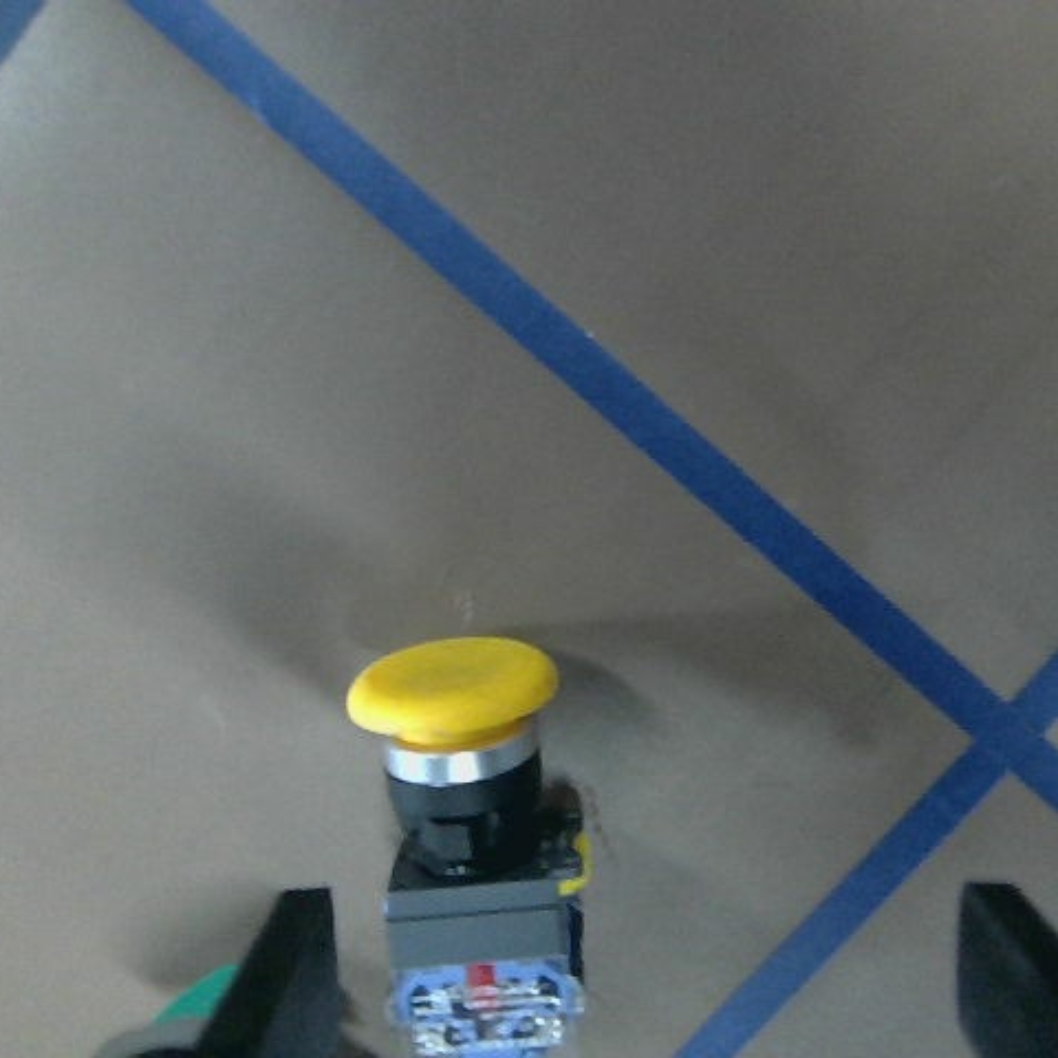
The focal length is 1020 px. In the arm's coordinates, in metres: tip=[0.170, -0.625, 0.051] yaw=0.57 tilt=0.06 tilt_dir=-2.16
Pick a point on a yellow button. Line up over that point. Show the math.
Yellow button: at (446, 695)
Spot straight below the gripper: (645, 779)
Gap right in the image ≈ -0.039 m
Gap up in the image ≈ 0.023 m
Image right, in the arm's axes = (cos(yaw), sin(yaw)) = (cos(0.57), sin(0.57)) = (0.842, 0.540)
Image up, in the arm's axes = (-sin(yaw), cos(yaw)) = (-0.540, 0.842)
Move = gap right * image right + gap up * image up = -0.039 * (0.842, 0.540) + 0.023 * (-0.540, 0.842) = (-0.045, -0.002) m
Goal = tip + move = (0.170, -0.625) + (-0.045, -0.002) = (0.125, -0.627) m
Distance to move = sqrt((-0.045)^2 + (-0.002)^2) = 0.045 m
Lined up already (within 0.02 m)? 0.045 >= 0.02, so no
